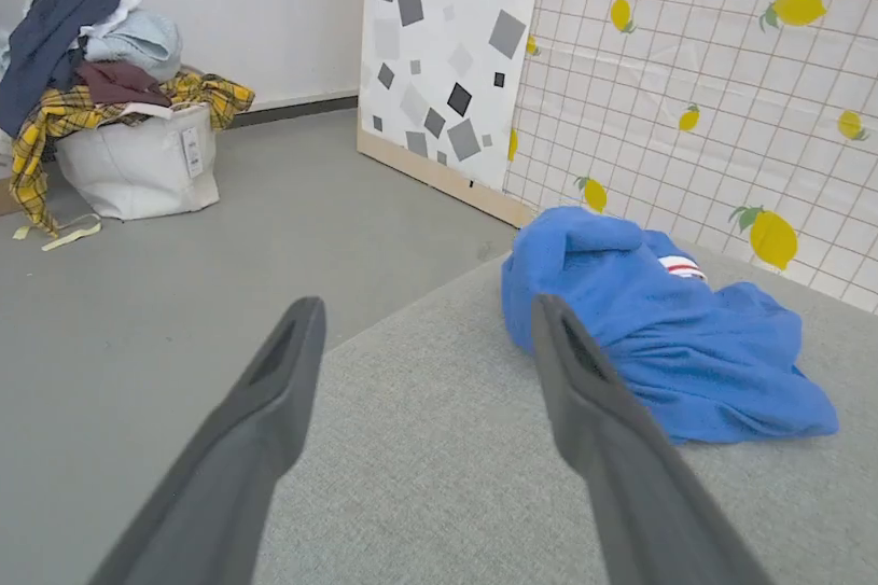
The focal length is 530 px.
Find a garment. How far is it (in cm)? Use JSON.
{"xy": [699, 344], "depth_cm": 31.8}
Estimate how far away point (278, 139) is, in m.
1.848
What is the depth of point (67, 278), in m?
1.097
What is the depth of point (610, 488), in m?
0.071
